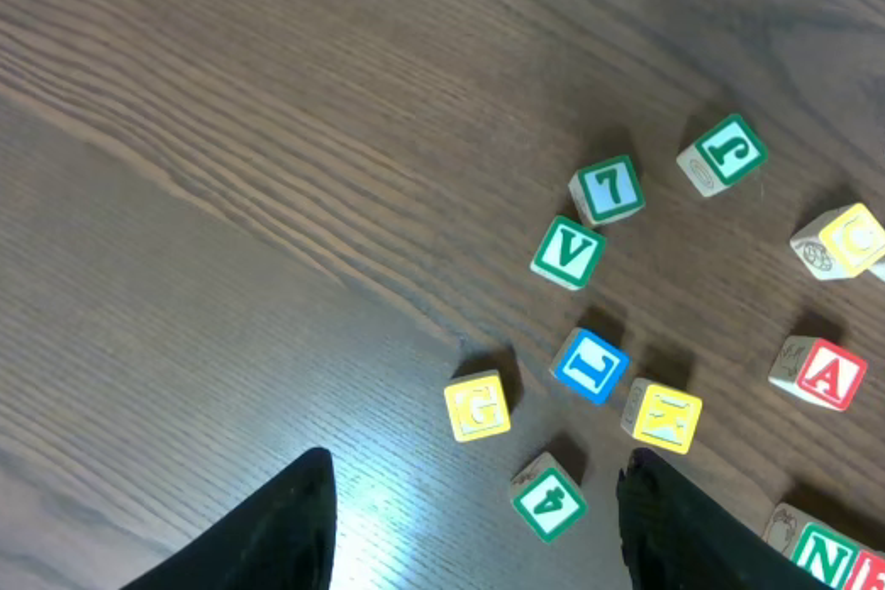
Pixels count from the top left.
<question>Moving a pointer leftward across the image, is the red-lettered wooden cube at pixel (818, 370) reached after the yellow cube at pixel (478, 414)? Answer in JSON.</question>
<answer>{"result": "no"}</answer>
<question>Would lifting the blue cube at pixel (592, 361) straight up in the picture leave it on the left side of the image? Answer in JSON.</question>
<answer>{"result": "no"}</answer>
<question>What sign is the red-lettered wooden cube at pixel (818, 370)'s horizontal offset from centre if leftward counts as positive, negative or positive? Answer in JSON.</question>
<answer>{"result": "negative"}</answer>
